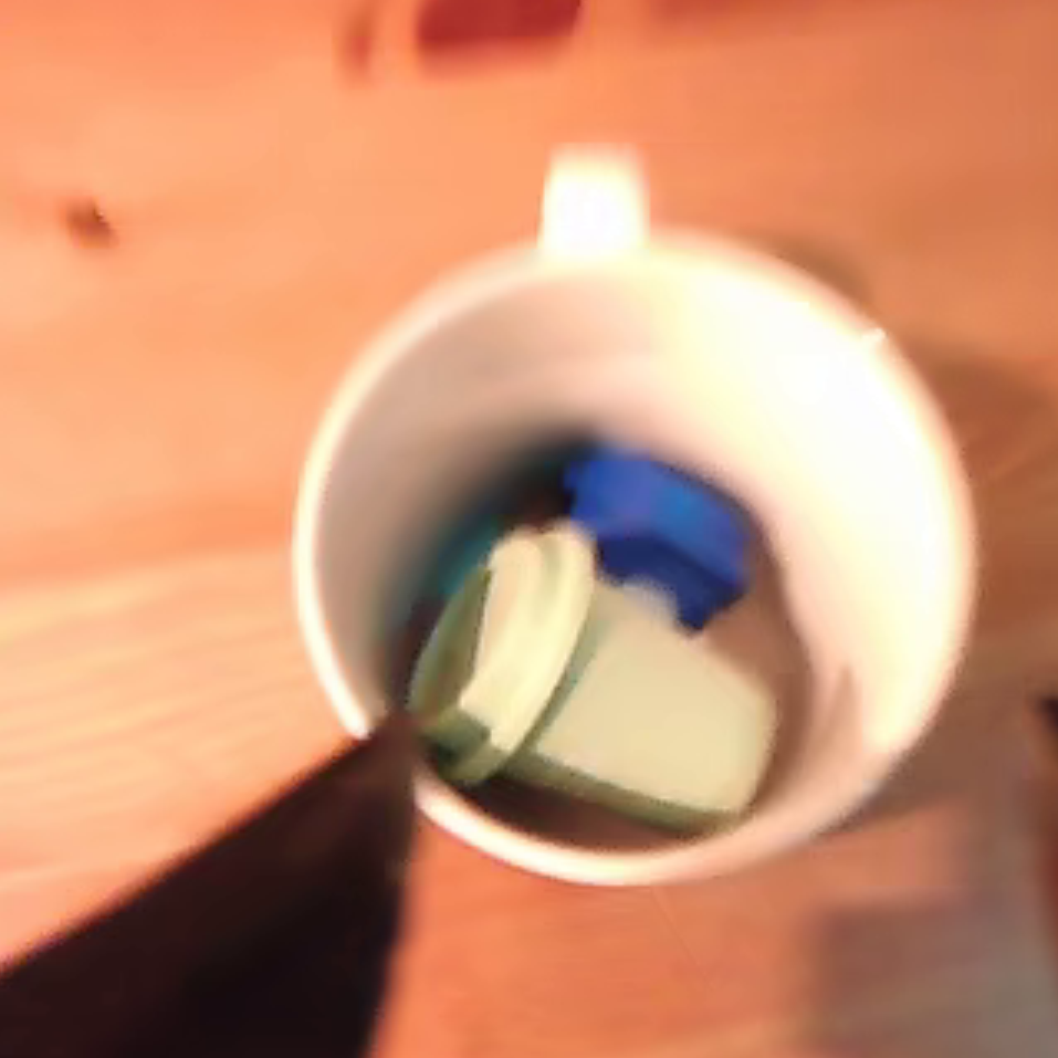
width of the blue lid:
2 centimetres
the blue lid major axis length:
3 centimetres
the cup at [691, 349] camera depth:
21 centimetres
